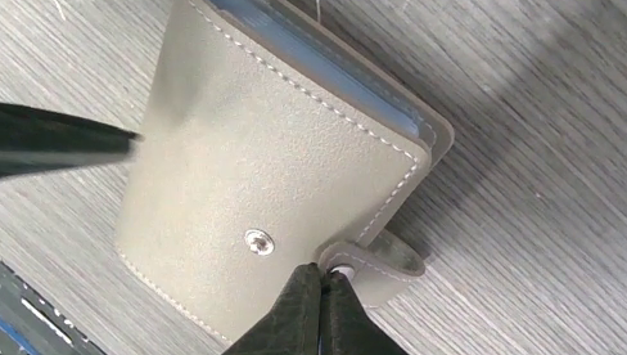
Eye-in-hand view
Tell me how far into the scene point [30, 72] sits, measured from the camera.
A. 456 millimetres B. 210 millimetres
B

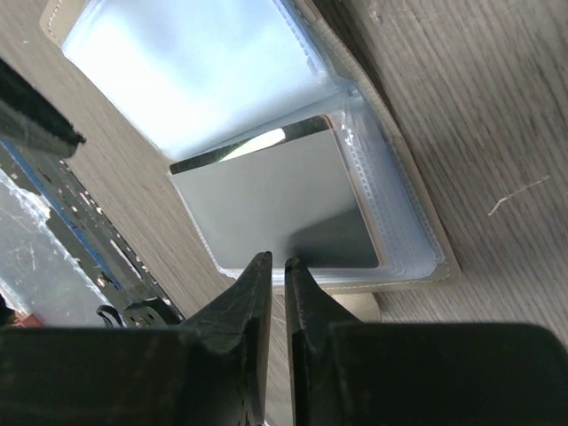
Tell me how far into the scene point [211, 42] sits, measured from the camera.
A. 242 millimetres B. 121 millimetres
B

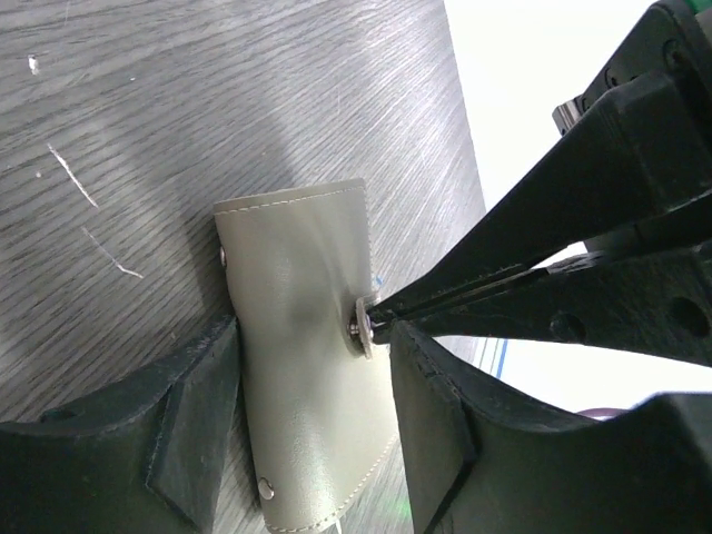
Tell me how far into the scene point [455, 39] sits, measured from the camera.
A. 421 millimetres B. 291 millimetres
A

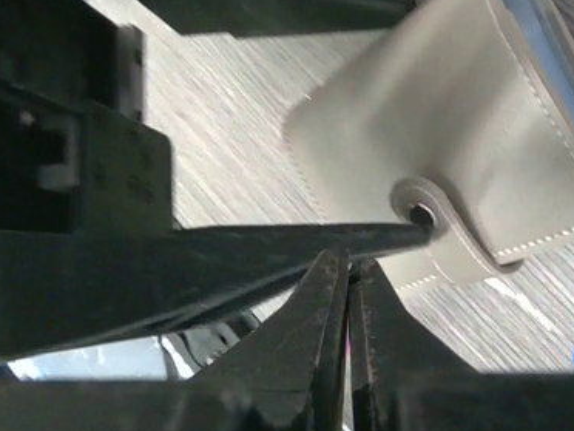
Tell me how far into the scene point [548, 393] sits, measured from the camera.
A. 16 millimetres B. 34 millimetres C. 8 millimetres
B

